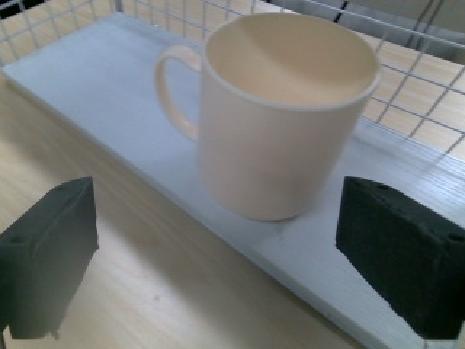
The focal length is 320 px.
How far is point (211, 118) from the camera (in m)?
0.152
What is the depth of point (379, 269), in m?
0.081
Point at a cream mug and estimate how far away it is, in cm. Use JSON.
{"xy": [288, 67], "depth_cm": 18.2}
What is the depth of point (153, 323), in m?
0.173
